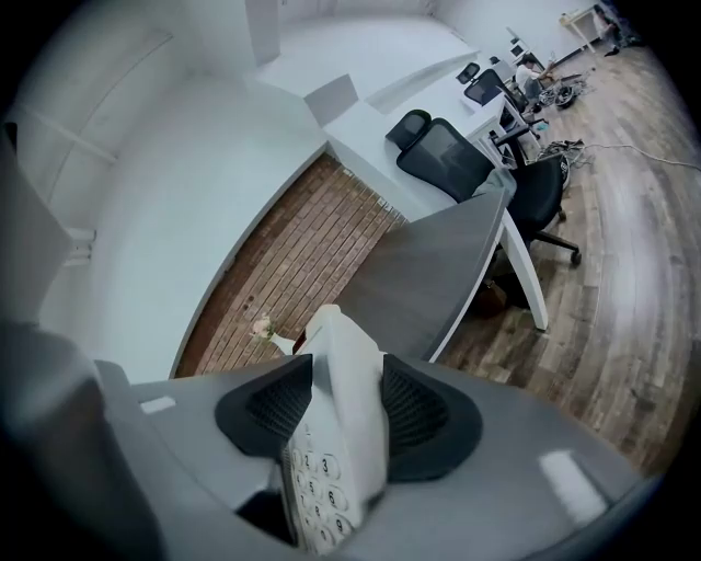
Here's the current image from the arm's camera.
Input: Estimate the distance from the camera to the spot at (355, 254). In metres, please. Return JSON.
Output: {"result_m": 1.139}
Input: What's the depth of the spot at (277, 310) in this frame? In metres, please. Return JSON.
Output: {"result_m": 1.058}
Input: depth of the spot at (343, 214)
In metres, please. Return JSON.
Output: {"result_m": 1.102}
